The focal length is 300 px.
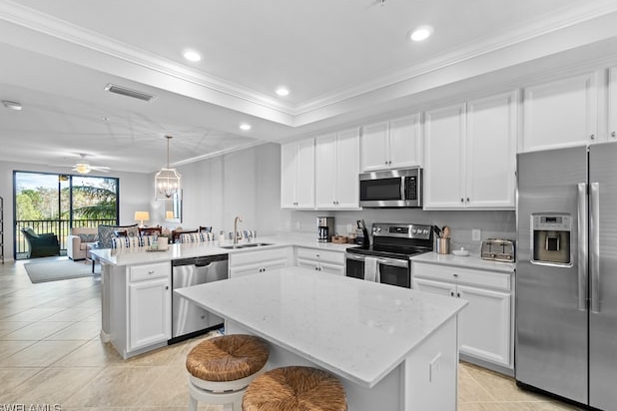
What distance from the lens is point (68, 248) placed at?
27.1 feet

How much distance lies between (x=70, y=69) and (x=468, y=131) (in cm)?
334

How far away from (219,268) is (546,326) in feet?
9.82

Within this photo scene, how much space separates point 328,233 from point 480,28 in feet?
9.50

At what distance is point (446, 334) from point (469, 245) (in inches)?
76.6

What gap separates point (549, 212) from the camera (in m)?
2.10

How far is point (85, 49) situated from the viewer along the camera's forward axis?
87.5 inches

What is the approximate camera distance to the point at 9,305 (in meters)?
4.23

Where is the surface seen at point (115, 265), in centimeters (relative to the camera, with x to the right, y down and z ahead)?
(-176, 55, 274)

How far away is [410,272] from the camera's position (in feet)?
9.41

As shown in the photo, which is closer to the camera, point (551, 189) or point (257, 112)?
point (551, 189)

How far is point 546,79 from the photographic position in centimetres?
234

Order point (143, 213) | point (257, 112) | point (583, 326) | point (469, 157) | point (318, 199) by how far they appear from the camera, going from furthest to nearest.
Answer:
1. point (143, 213)
2. point (318, 199)
3. point (257, 112)
4. point (469, 157)
5. point (583, 326)

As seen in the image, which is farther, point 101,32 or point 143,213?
point 143,213

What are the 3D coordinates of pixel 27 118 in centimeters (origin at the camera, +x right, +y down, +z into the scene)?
(-414, -129, 446)

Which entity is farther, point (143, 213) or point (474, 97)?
point (143, 213)

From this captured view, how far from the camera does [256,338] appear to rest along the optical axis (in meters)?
1.58

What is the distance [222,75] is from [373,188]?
79.2 inches

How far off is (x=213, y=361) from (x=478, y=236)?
274 cm

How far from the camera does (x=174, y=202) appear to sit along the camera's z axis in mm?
9029

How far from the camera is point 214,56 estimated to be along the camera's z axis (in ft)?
8.36

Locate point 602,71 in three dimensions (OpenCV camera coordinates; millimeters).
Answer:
(2110, -963, 2129)

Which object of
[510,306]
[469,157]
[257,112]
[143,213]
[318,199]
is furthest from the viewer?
[143,213]
